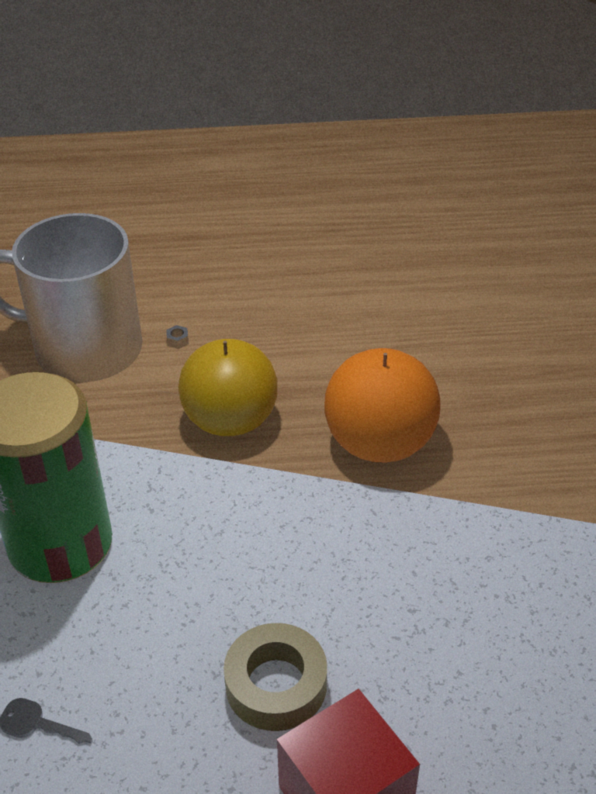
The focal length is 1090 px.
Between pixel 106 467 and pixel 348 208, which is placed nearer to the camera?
pixel 106 467

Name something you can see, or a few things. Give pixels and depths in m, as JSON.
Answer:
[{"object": "can", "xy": [50, 480], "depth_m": 0.603}, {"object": "nut", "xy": [174, 337], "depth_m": 0.822}]

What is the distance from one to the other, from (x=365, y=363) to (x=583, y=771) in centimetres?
27.9

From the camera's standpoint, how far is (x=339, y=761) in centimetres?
53.0

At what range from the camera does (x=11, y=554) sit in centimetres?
65.9

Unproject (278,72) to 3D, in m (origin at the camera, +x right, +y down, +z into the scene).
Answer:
(-0.054, -0.920, 3.084)

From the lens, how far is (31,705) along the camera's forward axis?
0.605m

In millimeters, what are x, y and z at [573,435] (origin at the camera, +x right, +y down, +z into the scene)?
(191, 27, 757)

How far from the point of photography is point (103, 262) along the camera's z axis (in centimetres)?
81.8

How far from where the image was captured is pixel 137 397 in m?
0.788

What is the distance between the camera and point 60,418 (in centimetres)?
59.9

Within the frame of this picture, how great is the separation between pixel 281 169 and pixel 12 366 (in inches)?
13.09

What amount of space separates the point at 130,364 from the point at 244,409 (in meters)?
0.132

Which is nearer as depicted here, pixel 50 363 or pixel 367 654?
pixel 367 654

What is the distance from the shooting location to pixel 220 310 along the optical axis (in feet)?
2.816

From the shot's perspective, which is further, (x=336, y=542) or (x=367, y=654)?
(x=336, y=542)

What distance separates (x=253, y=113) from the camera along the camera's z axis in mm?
2921

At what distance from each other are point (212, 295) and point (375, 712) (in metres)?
0.417
